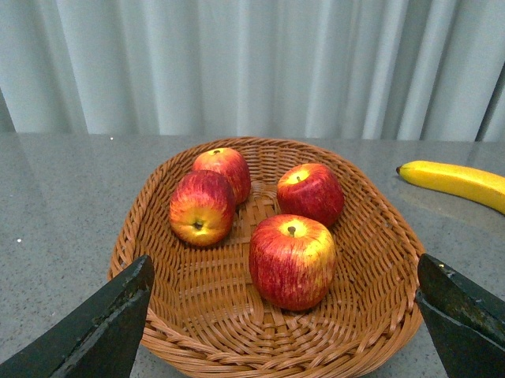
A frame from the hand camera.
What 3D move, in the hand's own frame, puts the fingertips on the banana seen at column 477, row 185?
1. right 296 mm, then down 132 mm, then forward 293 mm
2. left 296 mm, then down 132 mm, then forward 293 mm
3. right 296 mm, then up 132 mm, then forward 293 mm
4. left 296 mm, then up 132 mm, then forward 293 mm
1
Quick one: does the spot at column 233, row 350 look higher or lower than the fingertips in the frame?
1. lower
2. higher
1
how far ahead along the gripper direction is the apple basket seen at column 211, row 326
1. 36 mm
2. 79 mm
2
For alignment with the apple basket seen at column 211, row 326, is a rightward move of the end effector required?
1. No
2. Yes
1
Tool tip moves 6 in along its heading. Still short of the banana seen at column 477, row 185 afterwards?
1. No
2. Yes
2
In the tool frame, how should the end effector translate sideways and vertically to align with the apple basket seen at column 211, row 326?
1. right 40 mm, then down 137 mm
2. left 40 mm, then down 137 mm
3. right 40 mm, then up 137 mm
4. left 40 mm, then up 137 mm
2
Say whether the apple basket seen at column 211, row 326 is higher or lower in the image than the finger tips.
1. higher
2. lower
2
